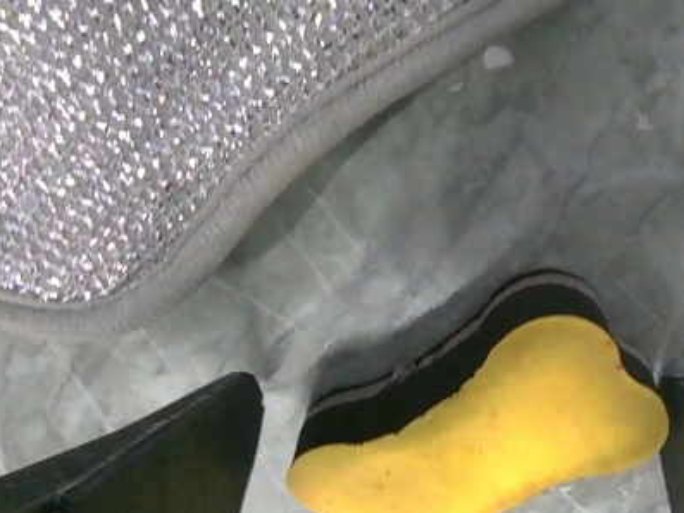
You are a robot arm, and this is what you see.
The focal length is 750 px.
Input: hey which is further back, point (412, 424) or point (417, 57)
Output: point (412, 424)
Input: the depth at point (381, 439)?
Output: 5.4 inches
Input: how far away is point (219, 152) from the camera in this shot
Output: 4.8 inches
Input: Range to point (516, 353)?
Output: 4.9 inches
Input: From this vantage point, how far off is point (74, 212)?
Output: 5.2 inches
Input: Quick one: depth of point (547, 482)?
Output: 5.2 inches
